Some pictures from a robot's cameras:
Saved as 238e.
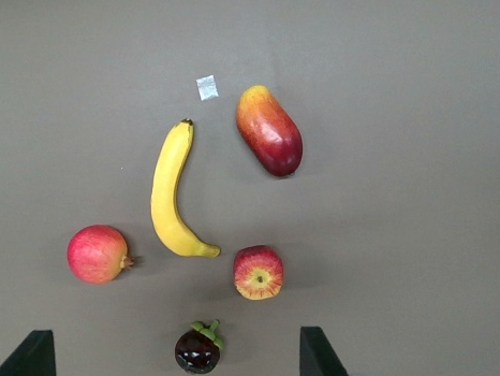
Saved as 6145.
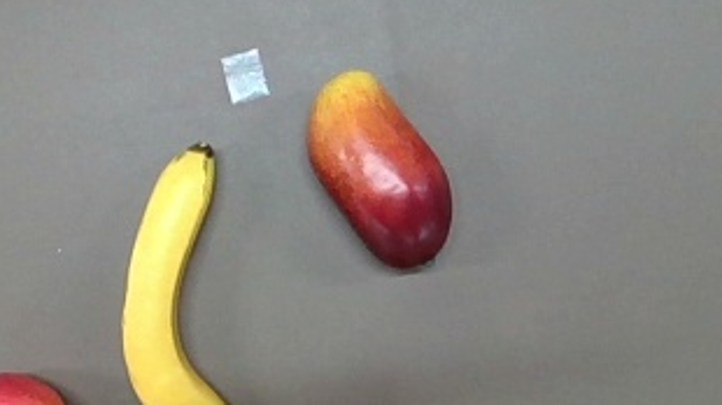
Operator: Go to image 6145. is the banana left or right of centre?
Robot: left
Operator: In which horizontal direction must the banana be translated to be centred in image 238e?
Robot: right
